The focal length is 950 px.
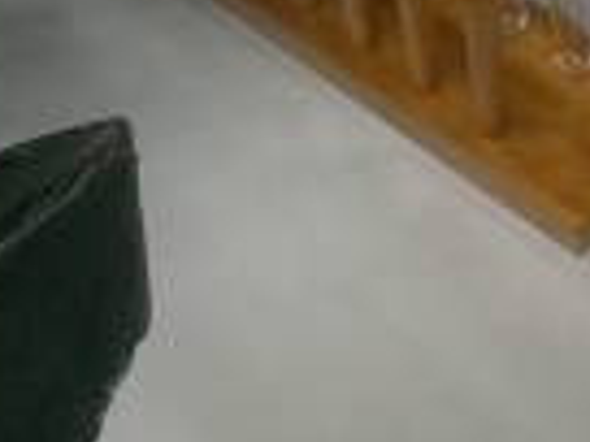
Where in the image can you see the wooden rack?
(457, 19)

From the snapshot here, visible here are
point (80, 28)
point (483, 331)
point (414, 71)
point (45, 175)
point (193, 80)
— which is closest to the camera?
point (45, 175)

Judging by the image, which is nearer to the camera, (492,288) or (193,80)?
(492,288)

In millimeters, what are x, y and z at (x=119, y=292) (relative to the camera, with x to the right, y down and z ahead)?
(-14, 6, 87)

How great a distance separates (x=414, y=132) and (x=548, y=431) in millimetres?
107

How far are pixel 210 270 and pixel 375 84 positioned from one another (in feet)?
0.257

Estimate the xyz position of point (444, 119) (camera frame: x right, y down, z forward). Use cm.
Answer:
(4.7, -3.2, 29.5)

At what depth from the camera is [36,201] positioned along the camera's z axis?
0.253 feet

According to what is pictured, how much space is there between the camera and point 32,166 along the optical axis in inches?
3.28

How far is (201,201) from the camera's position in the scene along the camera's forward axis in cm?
31.4

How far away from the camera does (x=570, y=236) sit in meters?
0.265

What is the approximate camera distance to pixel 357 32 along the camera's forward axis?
31.3cm

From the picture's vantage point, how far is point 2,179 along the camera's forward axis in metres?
0.082

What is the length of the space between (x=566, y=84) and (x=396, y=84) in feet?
0.182

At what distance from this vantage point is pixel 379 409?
25.6 cm

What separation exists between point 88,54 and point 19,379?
0.309 m

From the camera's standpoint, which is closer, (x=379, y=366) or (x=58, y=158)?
(x=58, y=158)

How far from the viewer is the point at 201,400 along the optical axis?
0.270 metres
